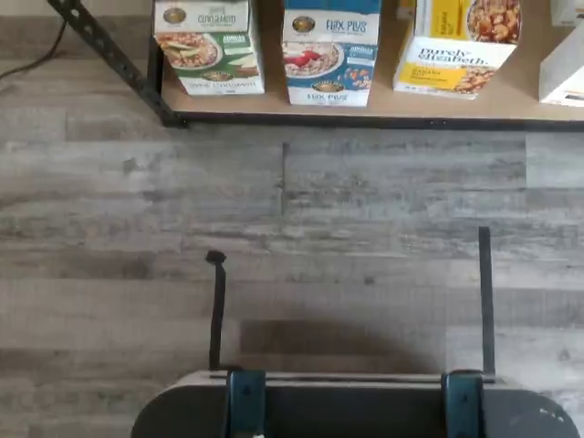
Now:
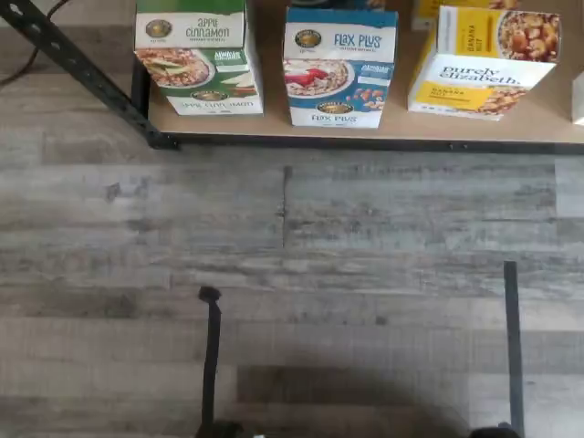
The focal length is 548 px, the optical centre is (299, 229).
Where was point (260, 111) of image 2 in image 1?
[261, 91]
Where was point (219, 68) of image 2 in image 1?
[226, 51]
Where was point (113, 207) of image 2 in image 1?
[129, 180]
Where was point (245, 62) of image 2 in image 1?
[249, 45]
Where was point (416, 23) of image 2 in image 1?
[400, 12]
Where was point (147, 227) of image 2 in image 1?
[160, 198]
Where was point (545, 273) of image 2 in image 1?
[515, 237]
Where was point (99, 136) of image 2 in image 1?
[116, 116]
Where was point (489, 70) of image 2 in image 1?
[460, 52]
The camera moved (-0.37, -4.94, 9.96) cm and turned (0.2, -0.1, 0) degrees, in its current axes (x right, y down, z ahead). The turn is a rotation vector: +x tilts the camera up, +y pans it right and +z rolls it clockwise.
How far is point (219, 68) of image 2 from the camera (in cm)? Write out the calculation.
Same point in image 1: (226, 51)
Lens distortion: small
With the camera's turn undone = (226, 51) rotated by (-0.2, 0.1, 0) degrees = (227, 53)
Shift in y = 53 - 68 = -15 px
Pixels from centre = 53 - 229 = -176 px
Depth = (focal length · move down - pixels from centre · move ahead) / shift = (548 · (-4.94) - (-176) · 9.96) / (-15) = (-2707.12 - (-1752.96)) / (-15) = -954.16 / (-15) = 63.6 cm
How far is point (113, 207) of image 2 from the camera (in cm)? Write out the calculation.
Same point in image 1: (129, 180)
Lens distortion: small
With the camera's turn undone = (129, 180) rotated by (-0.2, 0.1, 0) degrees = (130, 182)
Shift in y = 182 - 207 = -25 px
Pixels from centre = 182 - 229 = -47 px
Depth = (focal length · move down - pixels from centre · move ahead) / shift = (548 · (-4.94) - (-47) · 9.96) / (-25) = (-2707.12 - (-468.12)) / (-25) = -2239 / (-25) = 89.6 cm
